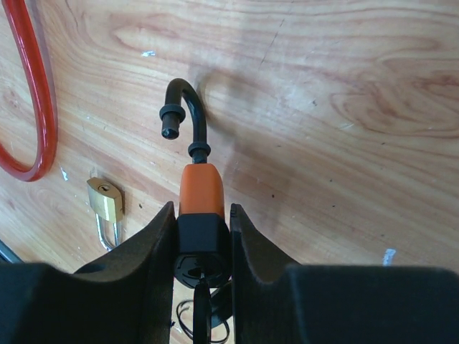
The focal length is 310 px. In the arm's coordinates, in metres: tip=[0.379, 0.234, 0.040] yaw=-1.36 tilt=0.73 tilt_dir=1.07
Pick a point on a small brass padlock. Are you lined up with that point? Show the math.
Small brass padlock: at (104, 193)
Where the gripper would land if it went straight down: (232, 191)
Gap right in the image ≈ -0.101 m
Gap up in the image ≈ -0.026 m
Image right, in the arm's axes = (cos(yaw), sin(yaw)) = (cos(-1.36), sin(-1.36)) = (0.209, -0.978)
Image up, in the arm's axes = (-sin(yaw), cos(yaw)) = (0.978, 0.209)
Move = gap right * image right + gap up * image up = -0.101 * (0.209, -0.978) + (-0.026) * (0.978, 0.209) = (-0.047, 0.093) m
New position = tip + move = (0.379, 0.234) + (-0.047, 0.093) = (0.332, 0.327) m
Distance to move = sqrt((-0.047)^2 + 0.093^2) = 0.104 m
Lined up (within 0.02 m)? 0.104 >= 0.02, so no
